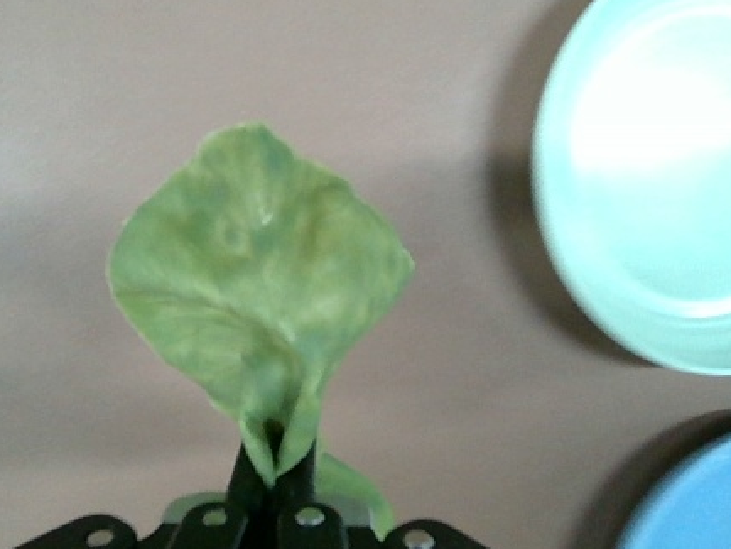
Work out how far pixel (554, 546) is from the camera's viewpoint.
33.5 cm.

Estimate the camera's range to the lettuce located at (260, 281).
14.7 cm.

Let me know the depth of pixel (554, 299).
31.7 cm.

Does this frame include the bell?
Nope.

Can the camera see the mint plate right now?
Yep.

